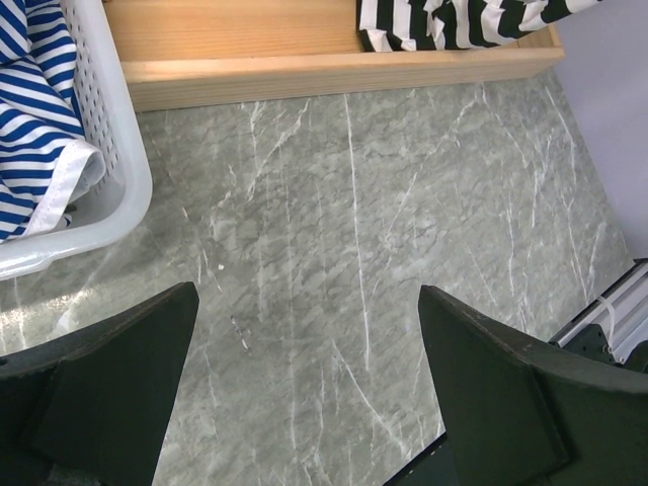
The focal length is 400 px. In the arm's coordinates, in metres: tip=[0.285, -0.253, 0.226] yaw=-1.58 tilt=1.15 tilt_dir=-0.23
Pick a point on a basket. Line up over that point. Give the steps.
Basket: at (113, 208)
Where the gripper would land: (207, 314)
Offset right in the picture ≈ -0.075 m
Offset up in the picture ≈ 0.055 m
Picture right, in the arm's axes = (cos(yaw), sin(yaw)) = (cos(-1.58), sin(-1.58)) = (-0.009, -1.000)
Picture up, in the arm's axes = (-sin(yaw), cos(yaw)) = (1.000, -0.009)
Move = offset right * picture right + offset up * picture up = -0.075 * (-0.009, -1.000) + 0.055 * (1.000, -0.009) = (0.056, 0.075) m
New position = tip + move = (0.285, -0.253) + (0.056, 0.075) = (0.341, -0.178) m
Distance to move = sqrt(0.056^2 + 0.075^2) = 0.094 m
Already lined up (within 0.02 m)? 0.094 >= 0.02, so no
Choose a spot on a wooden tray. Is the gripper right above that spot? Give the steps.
Wooden tray: at (189, 39)
Where the gripper would land: (207, 314)
Offset right in the picture ≈ -0.036 m
Offset up in the picture ≈ 0.245 m
Picture right, in the arm's axes = (cos(yaw), sin(yaw)) = (cos(-1.58), sin(-1.58)) = (-0.009, -1.000)
Picture up, in the arm's axes = (-sin(yaw), cos(yaw)) = (1.000, -0.009)
Move = offset right * picture right + offset up * picture up = -0.036 * (-0.009, -1.000) + 0.245 * (1.000, -0.009) = (0.245, 0.034) m
New position = tip + move = (0.285, -0.253) + (0.245, 0.034) = (0.530, -0.219) m
Distance to move = sqrt(0.245^2 + 0.034^2) = 0.247 m
Lined up (within 0.02 m)? 0.247 >= 0.02, so no
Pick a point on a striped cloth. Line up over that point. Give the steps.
Striped cloth: at (390, 24)
Where the gripper would land: (207, 314)
Offset right in the picture ≈ 0.157 m
Offset up in the picture ≈ 0.305 m
Picture right, in the arm's axes = (cos(yaw), sin(yaw)) = (cos(-1.58), sin(-1.58)) = (-0.009, -1.000)
Picture up, in the arm's axes = (-sin(yaw), cos(yaw)) = (1.000, -0.009)
Move = offset right * picture right + offset up * picture up = 0.157 * (-0.009, -1.000) + 0.305 * (1.000, -0.009) = (0.304, -0.160) m
New position = tip + move = (0.285, -0.253) + (0.304, -0.160) = (0.589, -0.413) m
Distance to move = sqrt(0.304^2 + (-0.160)^2) = 0.344 m
Already lined up (within 0.02 m)? 0.344 >= 0.02, so no
